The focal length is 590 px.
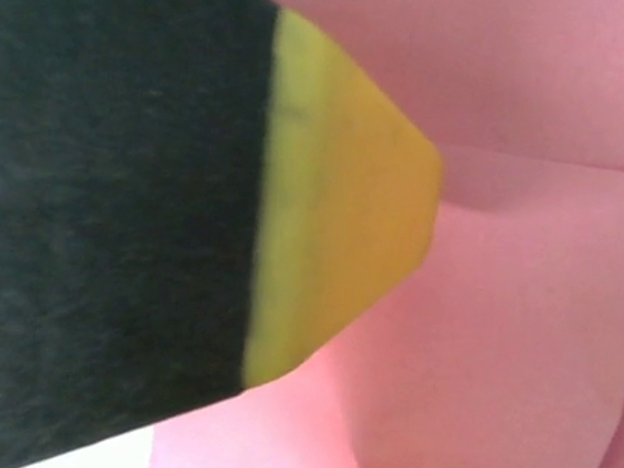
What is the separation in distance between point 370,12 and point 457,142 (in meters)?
0.028

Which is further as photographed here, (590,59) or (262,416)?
(262,416)

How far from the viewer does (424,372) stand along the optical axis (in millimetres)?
102

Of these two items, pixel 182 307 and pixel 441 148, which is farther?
pixel 441 148

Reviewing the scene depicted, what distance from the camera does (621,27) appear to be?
8.5 cm

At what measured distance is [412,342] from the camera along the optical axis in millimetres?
103

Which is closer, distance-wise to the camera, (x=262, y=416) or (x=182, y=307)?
(x=182, y=307)

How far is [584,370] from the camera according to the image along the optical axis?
88 millimetres

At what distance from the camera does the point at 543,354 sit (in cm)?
9.1

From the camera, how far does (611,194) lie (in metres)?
0.086

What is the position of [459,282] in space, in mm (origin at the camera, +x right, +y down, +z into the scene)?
(24, 8, 98)

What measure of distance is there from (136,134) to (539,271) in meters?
0.067

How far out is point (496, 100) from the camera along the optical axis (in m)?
0.094

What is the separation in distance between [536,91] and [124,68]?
0.067 m

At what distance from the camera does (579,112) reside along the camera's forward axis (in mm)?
88

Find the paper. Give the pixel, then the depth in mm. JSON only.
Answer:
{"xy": [527, 315], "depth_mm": 92}

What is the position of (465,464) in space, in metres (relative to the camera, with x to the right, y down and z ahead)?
(0.026, 0.038, 0.098)

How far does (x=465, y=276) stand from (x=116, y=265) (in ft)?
0.213
